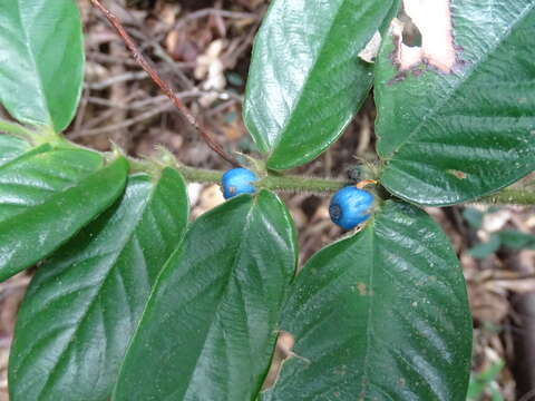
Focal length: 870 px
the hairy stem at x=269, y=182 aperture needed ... 2 mm.
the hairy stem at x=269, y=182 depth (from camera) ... 148 mm.
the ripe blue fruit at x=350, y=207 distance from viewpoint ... 138 mm.
